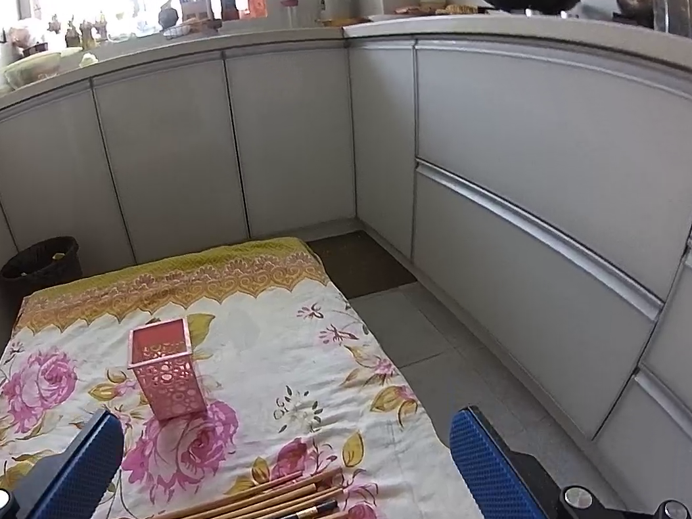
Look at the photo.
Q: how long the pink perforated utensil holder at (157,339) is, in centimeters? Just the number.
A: 12.0
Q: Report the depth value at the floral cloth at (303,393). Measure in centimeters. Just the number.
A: 50.1
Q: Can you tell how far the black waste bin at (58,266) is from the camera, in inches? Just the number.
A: 37.7
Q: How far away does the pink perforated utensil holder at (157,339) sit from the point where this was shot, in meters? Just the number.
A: 0.492
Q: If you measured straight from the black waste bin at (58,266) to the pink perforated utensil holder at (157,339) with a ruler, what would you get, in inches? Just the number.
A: 26.0
